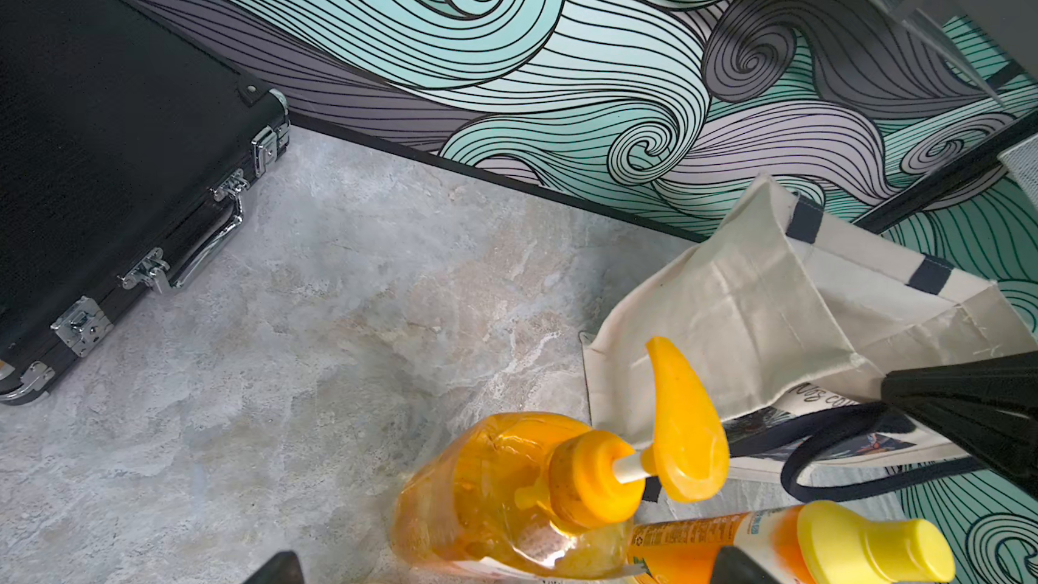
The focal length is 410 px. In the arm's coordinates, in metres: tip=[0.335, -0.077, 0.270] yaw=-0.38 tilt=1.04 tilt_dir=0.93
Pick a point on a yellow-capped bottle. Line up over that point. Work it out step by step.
Yellow-capped bottle: pixel (836, 556)
Spot straight below the gripper: (366, 573)
Gap right in the image ≈ 0.239 m
Gap up in the image ≈ 0.007 m
Image right, in the arm's axes = (cos(yaw), sin(yaw)) = (cos(-0.38), sin(-0.38)) = (0.929, -0.371)
Image up, in the arm's axes = (-sin(yaw), cos(yaw)) = (0.371, 0.929)
Move = gap right × image right + gap up × image up = 0.239 × (0.929, -0.371) + 0.007 × (0.371, 0.929) = (0.225, -0.082) m
Target = tip + move = (0.335, -0.077) + (0.225, -0.082) = (0.560, -0.159) m
Length of the move = √(0.225² + (-0.082)²) = 0.239 m
Lined up already (within 0.02 m)? 0.239 ≥ 0.02, so no
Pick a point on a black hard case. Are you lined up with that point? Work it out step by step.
Black hard case: pixel (98, 126)
Spot straight below the gripper: (366, 573)
Gap right in the image ≈ -0.242 m
Gap up in the image ≈ 0.269 m
Image right, in the arm's axes = (cos(yaw), sin(yaw)) = (cos(-0.38), sin(-0.38)) = (0.929, -0.371)
Image up, in the arm's axes = (-sin(yaw), cos(yaw)) = (0.371, 0.929)
Move = gap right × image right + gap up × image up = -0.242 × (0.929, -0.371) + 0.269 × (0.371, 0.929) = (-0.125, 0.340) m
Target = tip + move = (0.335, -0.077) + (-0.125, 0.340) = (0.210, 0.263) m
Length of the move = √((-0.125)² + 0.340²) = 0.362 m
Lined up (within 0.02 m)? 0.362 ≥ 0.02, so no
